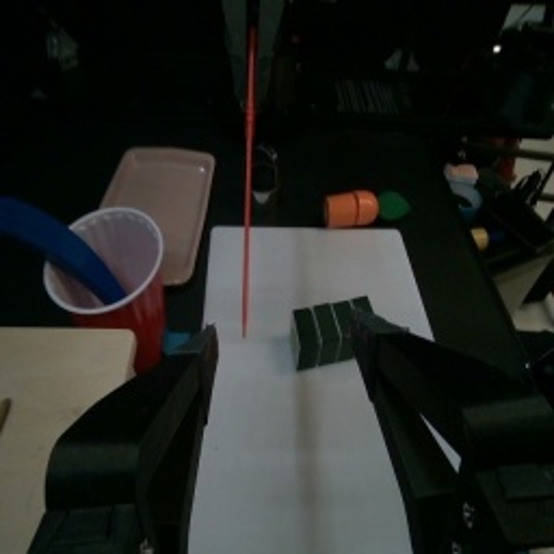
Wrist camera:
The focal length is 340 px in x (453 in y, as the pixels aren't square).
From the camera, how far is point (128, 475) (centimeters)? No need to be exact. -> 6
